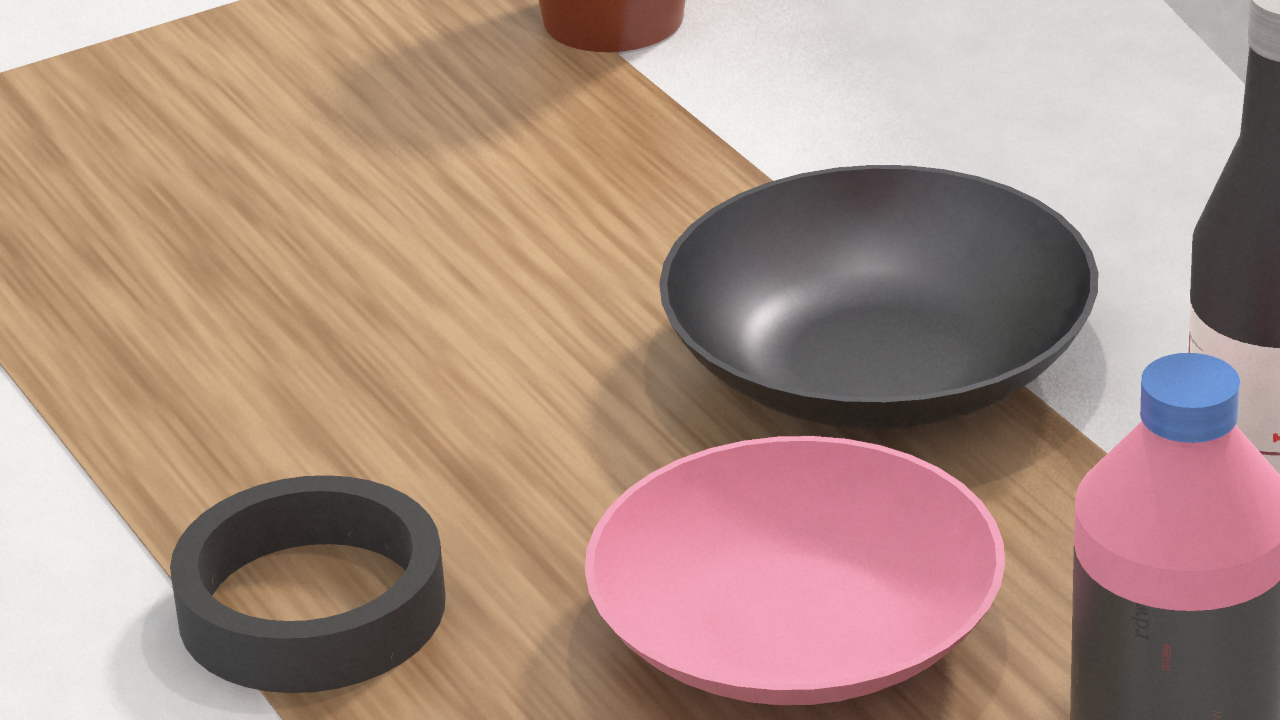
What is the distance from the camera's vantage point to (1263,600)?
1134mm

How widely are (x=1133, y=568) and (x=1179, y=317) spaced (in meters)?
0.32

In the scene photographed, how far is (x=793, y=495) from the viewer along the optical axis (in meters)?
1.32

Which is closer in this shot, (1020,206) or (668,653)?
(668,653)

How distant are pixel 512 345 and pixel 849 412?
0.547ft

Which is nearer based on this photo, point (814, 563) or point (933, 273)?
point (814, 563)

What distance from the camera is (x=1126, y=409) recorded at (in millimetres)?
1382

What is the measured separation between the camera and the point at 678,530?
1.30m

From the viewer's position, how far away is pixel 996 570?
1.25 metres

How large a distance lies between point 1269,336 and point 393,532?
1.062 ft

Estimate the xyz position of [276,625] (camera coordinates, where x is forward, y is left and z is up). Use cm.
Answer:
(125.6, 12.5, -9.1)

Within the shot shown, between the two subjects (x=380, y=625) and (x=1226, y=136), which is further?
(x=1226, y=136)

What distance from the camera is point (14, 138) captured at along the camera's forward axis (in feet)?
5.22

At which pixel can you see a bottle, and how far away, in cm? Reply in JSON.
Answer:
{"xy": [1178, 560], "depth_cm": 111.9}

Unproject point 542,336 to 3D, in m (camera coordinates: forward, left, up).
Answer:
(1.441, 0.038, 0.009)

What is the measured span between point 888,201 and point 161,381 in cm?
29.7

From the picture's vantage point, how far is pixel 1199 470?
1.12 meters

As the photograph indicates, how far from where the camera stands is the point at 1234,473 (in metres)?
1.12
